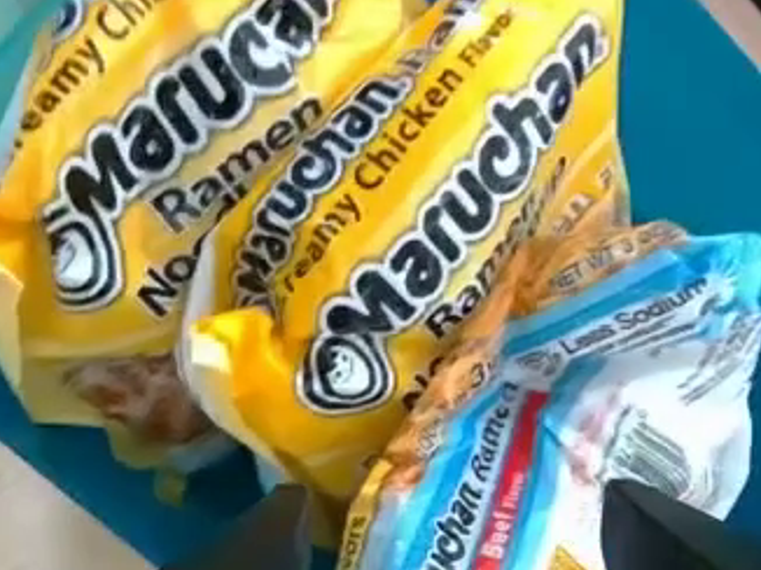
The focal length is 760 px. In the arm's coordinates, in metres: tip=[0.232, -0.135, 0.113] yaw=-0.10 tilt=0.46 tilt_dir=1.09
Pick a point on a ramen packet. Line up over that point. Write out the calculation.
Ramen packet: pixel (456, 164)
Where the gripper would land: (425, 504)
Gap right in the image ~ 0.006 m
Gap up in the image ~ 0.064 m
Image right, in the arm's axes = (cos(yaw), sin(yaw)) = (cos(-0.10), sin(-0.10)) = (0.995, -0.100)
Image up, in the arm's axes = (-sin(yaw), cos(yaw)) = (0.100, 0.995)
Move = gap right * image right + gap up * image up = 0.006 * (0.995, -0.100) + 0.064 * (0.100, 0.995) = (0.012, 0.063) m
New position = tip + move = (0.232, -0.135) + (0.012, 0.063) = (0.244, -0.072) m
Distance to move = sqrt(0.012**2 + 0.063**2) = 0.064 m
Lined up before moving (within 0.02 m)? 0.064 >= 0.02, so no
